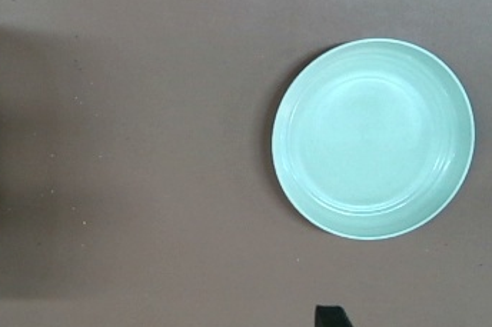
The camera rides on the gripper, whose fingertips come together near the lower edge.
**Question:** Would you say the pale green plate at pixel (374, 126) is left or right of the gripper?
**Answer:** right

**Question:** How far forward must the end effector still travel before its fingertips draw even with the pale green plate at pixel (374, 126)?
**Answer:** 39.1 cm

